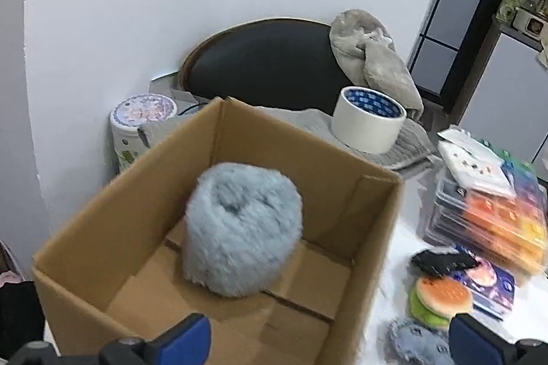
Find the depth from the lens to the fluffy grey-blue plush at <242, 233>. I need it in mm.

257mm

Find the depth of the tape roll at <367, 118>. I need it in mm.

473mm

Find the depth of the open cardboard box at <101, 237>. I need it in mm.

211mm

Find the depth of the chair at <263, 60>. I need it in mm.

856mm

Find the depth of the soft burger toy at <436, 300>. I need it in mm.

314mm

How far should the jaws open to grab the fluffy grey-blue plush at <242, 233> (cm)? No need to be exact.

8cm

